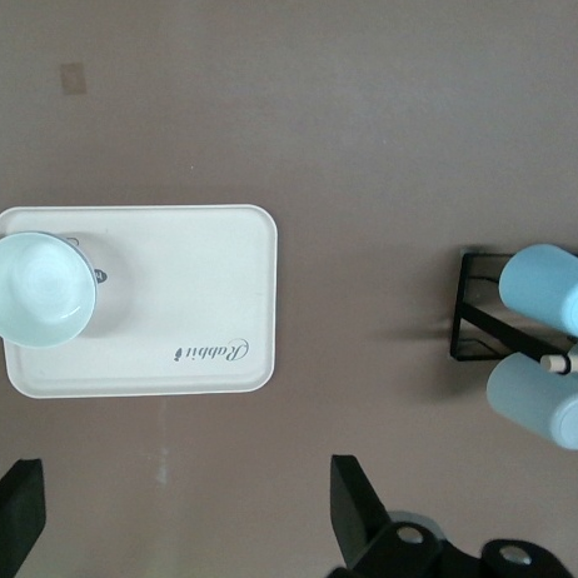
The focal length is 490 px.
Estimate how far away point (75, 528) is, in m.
0.616
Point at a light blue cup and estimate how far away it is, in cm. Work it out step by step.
Location: (557, 292)
Opposite edges: (546, 325), (577, 257)
Size in pixels = sqrt((577 - 546)^2 + (325 - 257)^2) = 75 px
Physical size ≈ 6.6 cm
Depth = focal length * physical size / size in pixels = 490 * 6.6 / 75 = 43.1 cm
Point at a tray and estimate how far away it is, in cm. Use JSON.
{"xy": [192, 278], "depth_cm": 54.3}
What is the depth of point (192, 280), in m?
0.544
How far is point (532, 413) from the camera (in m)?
0.456
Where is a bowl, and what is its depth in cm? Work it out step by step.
Location: (33, 292)
Opposite edges: (35, 233), (35, 347)
Size in pixels = 347 - 233 = 114 px
Physical size ≈ 11.7 cm
Depth = focal length * physical size / size in pixels = 490 * 11.7 / 114 = 50.3 cm
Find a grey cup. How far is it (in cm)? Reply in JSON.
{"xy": [548, 404], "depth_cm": 43.9}
